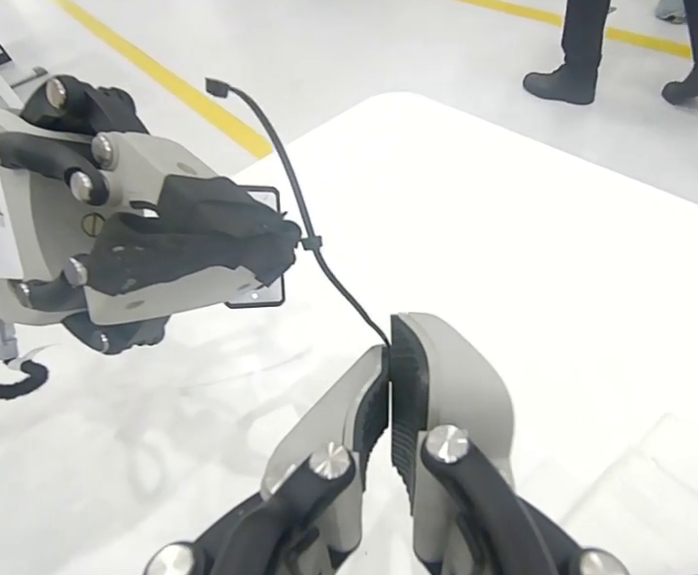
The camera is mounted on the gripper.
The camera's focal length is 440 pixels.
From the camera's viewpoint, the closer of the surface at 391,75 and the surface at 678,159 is the surface at 678,159.
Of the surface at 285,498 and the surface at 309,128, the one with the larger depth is the surface at 309,128.
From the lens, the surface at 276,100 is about 7 feet away.
